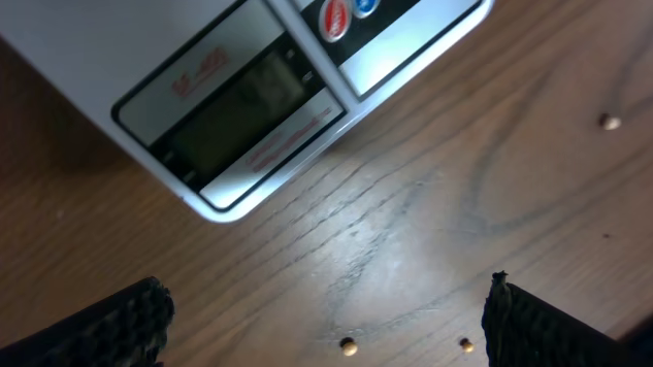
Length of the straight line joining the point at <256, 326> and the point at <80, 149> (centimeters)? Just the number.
11.6
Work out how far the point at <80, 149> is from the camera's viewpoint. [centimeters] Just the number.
13.8
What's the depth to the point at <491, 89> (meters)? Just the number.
0.163
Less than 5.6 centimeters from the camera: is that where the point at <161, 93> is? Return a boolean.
False
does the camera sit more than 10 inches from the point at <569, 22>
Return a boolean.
False
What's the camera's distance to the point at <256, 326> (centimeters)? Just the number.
17.6
